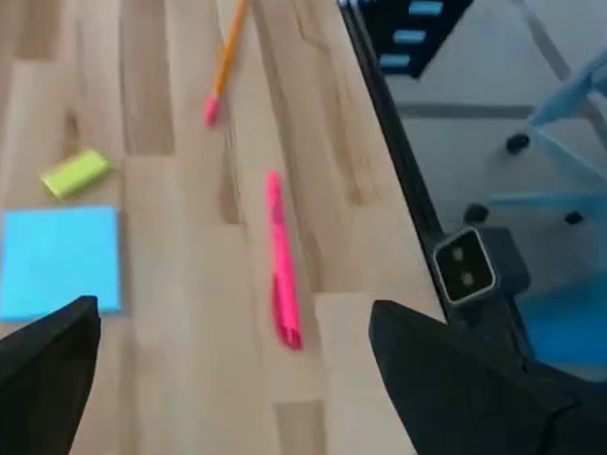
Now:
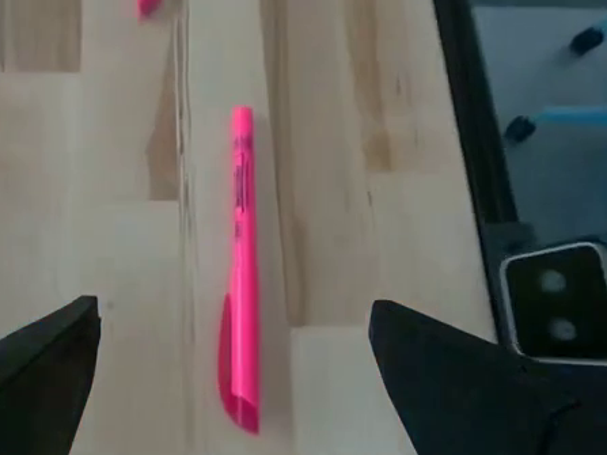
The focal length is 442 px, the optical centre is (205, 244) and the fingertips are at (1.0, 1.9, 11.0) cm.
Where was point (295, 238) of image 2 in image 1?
[309, 241]
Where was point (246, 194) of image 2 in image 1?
[279, 217]
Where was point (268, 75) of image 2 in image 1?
[284, 154]
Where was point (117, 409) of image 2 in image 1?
[213, 339]
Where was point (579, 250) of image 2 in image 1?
[467, 233]
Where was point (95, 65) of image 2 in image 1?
[183, 152]
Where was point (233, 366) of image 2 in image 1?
[283, 310]
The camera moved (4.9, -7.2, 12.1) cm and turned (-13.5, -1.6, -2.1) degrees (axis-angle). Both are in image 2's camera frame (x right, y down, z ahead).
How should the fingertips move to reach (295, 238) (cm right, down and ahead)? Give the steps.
Match in image 1: (309, 241)
Lens distortion: small
Corrected for the turn = (309, 241) rotated by (13.5, 1.6, 2.1) degrees = (327, 139)
Parallax in y = 139 - 238 = -99 px
Pixels from centre = 139 - 244 = -105 px
Depth = (focal length × move down - pixels from centre × move ahead) / parallax = (442 × (-7.2) - (-105) × 12.1) / (-99) = (-3182.4 - (-1270.5)) / (-99) = -1911.9 / (-99) = 19.3 cm
Right of the camera = (x - centre x) × depth / focal length = (295 - 205) × 19.3 / 442 = 3.9 cm
Down from the camera = (y - centre y) × depth / focal length = (238 - 244) × 19.3 / 442 = -0.3 cm
From the fingertips = (right, down, depth) - fingertips = (3.9, -0.3, 19.3) - (1.0, 1.9, 11.0) = (2.9, -2.2, 8.3) cm
Between the fingers? no
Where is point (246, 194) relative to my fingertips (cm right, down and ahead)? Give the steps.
Match in image 1: (279, 217)
Lens distortion: small
Corrected for the turn = (279, 217) rotated by (13.5, 1.6, 2.1) degrees = (298, 112)
Parallax in y = 112 - 194 = -82 px
Pixels from centre = 112 - 244 = -132 px
Depth = (focal length × move down - pixels from centre × move ahead) / parallax = (442 × (-7.2) - (-132) × 12.1) / (-82) = (-3182.4 - (-1597.2)) / (-82) = -1585.2 / (-82) = 19.3 cm
Right of the camera = (x - centre x) × depth / focal length = (246 - 205) × 19.3 / 442 = 1.8 cm
Down from the camera = (y - centre y) × depth / focal length = (194 - 244) × 19.3 / 442 = -2.2 cm
From the fingertips = (right, down, depth) - fingertips = (1.8, -2.2, 19.3) - (1.0, 1.9, 11.0) = (0.8, -4.1, 8.3) cm
Between the fingers? no
